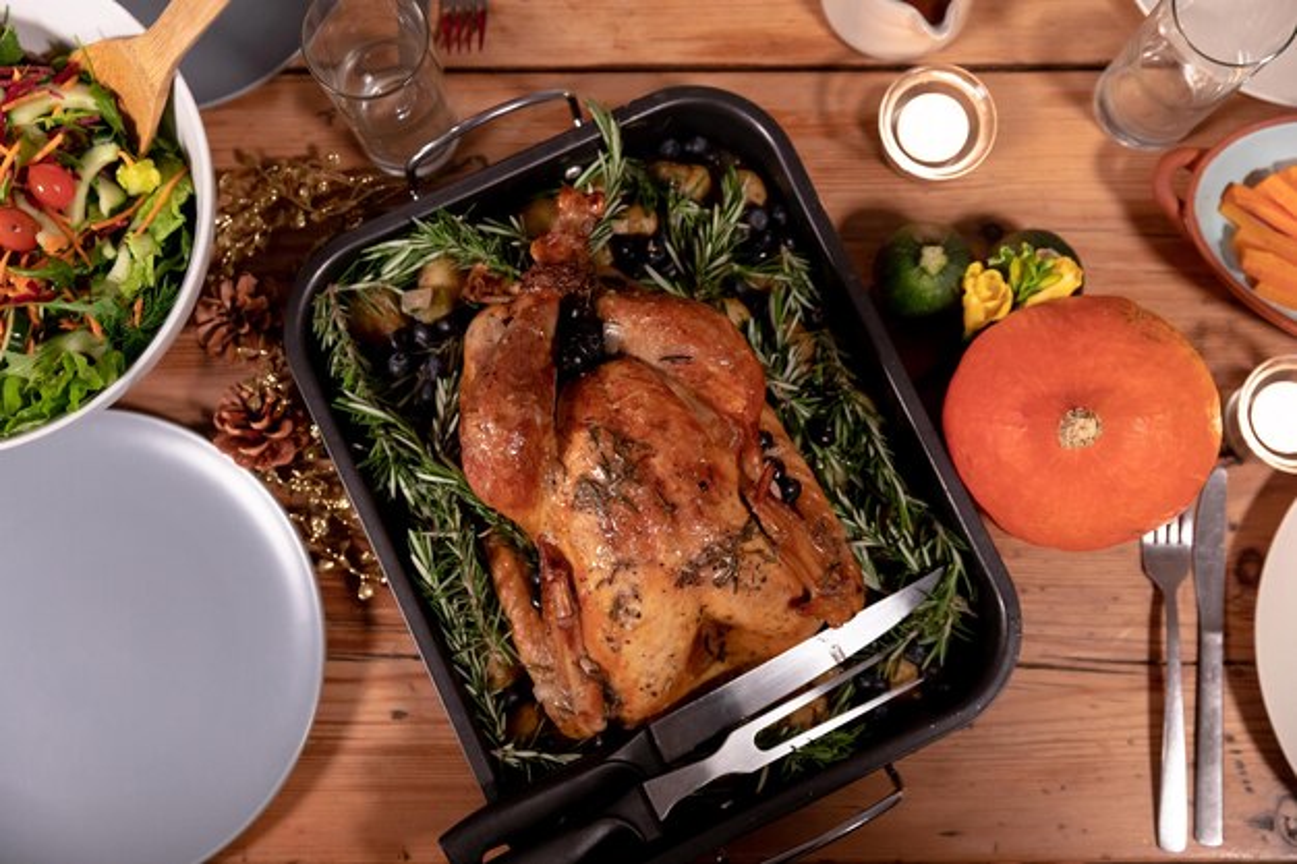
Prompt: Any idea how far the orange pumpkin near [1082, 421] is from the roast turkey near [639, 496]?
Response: 0.252 m or so.

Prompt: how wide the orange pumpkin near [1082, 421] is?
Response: Roughly 0.157 m.

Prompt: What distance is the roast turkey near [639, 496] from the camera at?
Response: The roast turkey near [639, 496] sits about 0.972 m away.

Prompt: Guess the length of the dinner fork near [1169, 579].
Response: It's about 0.201 m long.

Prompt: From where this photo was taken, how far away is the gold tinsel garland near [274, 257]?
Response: Around 1.127 m.

